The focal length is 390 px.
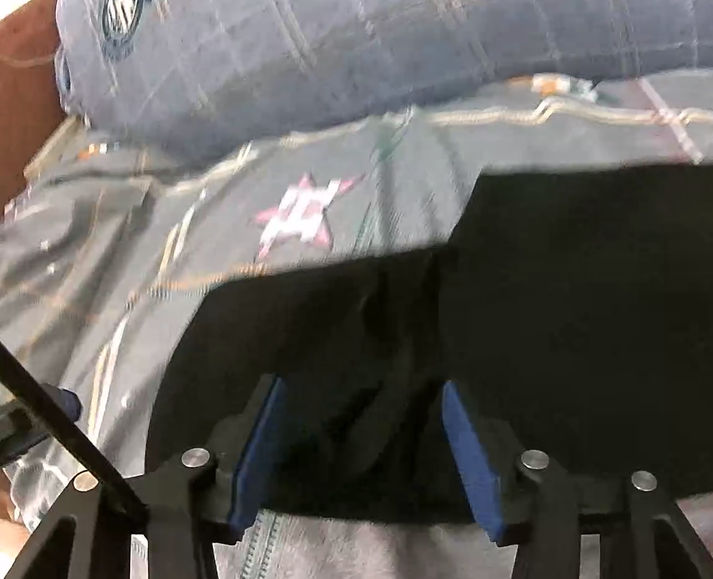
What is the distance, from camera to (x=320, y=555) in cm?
13.6

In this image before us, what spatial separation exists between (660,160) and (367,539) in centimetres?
22.9

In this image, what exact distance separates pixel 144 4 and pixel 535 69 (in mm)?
484

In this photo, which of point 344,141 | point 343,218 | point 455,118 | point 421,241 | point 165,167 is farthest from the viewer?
point 165,167

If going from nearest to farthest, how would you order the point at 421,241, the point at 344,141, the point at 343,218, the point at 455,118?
the point at 421,241 < the point at 343,218 < the point at 455,118 < the point at 344,141

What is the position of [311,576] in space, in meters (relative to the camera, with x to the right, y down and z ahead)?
(-0.020, 0.125, 0.132)

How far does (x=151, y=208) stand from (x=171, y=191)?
0.037 metres

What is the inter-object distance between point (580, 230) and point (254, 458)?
157 mm

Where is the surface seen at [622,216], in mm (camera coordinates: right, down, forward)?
(121, -33, 143)

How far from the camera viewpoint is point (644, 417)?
0.323ft

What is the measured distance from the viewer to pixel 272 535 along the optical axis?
0.150m

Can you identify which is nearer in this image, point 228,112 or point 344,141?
point 344,141

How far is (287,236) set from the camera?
273mm

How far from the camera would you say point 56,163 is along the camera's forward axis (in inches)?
19.09

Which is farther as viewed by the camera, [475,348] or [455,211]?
[455,211]

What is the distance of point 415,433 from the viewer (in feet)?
0.444

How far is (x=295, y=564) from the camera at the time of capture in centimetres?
13.8

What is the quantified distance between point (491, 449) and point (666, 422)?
75 mm

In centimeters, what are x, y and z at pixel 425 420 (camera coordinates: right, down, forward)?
(2.6, 4.9, 13.7)

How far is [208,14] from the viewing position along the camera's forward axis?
1.107ft

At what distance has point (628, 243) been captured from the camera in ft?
0.446

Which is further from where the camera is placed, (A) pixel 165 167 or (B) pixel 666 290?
(A) pixel 165 167

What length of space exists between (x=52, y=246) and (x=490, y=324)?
0.515m
